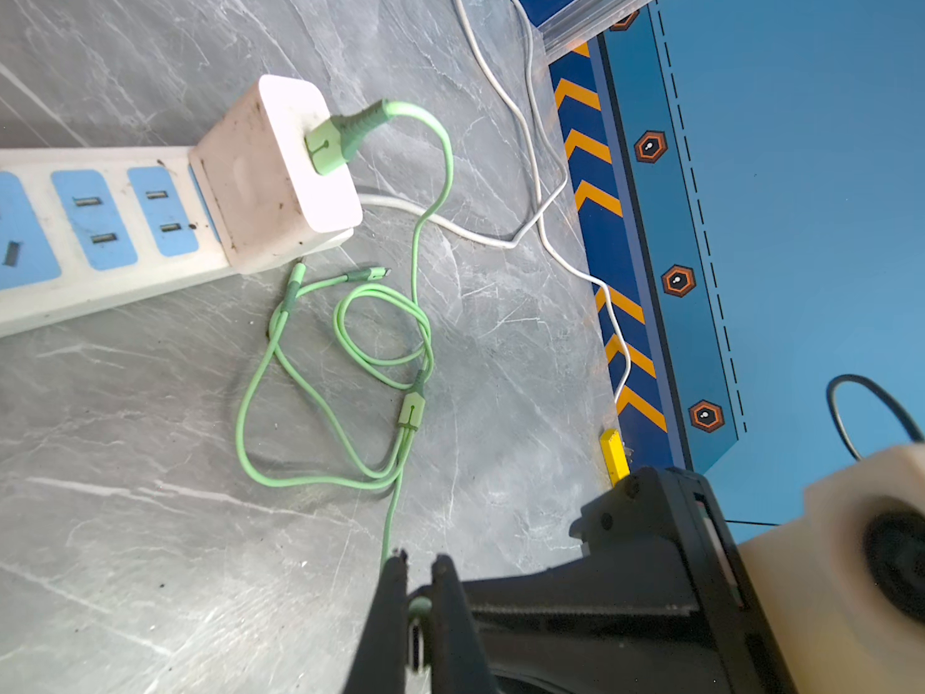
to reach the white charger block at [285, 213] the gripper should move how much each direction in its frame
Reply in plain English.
Move 5.0 cm left, 5.7 cm up and 9.8 cm forward.
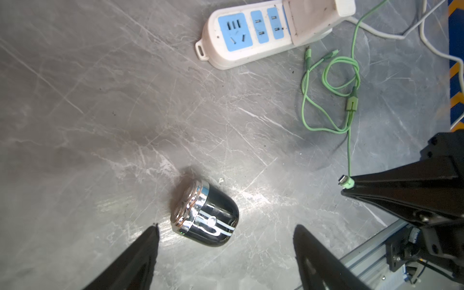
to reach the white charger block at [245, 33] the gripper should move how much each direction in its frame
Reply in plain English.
Move 2.1 cm right, 10.8 cm up and 15.1 cm forward.
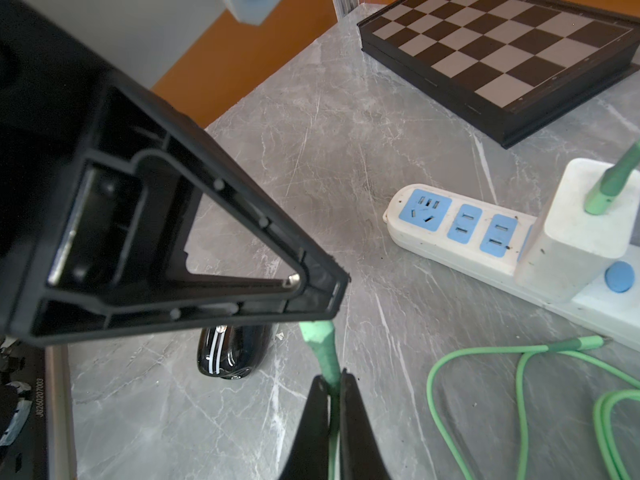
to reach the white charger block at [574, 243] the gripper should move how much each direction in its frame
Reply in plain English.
Move 11.2 cm right, 2.8 cm up and 5.0 cm forward.
